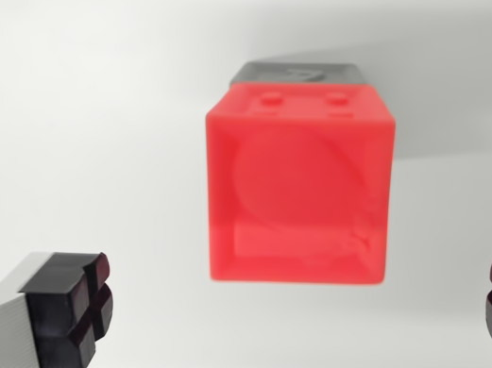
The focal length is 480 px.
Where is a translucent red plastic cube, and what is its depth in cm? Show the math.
Location: (297, 188)
Edges: (207, 170), (390, 175)
Apparent span = sqrt((390 - 207)^2 + (175 - 170)^2) = 183 px
Physical span: about 5.4 cm
Distance = focal length * physical span / apparent span = 480 * 5.4 / 183 = 14.2 cm
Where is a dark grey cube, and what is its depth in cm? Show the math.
Location: (297, 71)
Edges: (236, 73), (359, 71)
Apparent span = sqrt((359 - 236)^2 + (73 - 71)^2) = 123 px
Physical span: about 6.0 cm
Distance = focal length * physical span / apparent span = 480 * 6.0 / 123 = 23.4 cm
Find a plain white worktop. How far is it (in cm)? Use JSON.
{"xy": [113, 56], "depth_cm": 23.4}
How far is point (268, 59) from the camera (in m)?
0.234
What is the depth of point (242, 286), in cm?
27.2
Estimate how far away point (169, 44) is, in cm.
23.2
